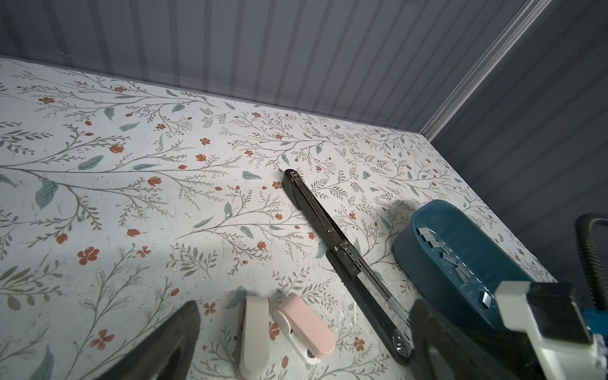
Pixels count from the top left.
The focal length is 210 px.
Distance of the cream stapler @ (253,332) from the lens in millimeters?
about 191 millimetres
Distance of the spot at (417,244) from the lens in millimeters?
about 296 millimetres
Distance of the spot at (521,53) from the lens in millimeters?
about 587 millimetres
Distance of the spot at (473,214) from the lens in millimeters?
about 533 millimetres
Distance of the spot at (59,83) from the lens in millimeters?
about 336 millimetres
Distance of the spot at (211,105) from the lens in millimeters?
about 439 millimetres
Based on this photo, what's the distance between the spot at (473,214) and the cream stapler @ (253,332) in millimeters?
about 583 millimetres
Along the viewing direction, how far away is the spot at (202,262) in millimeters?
about 245 millimetres
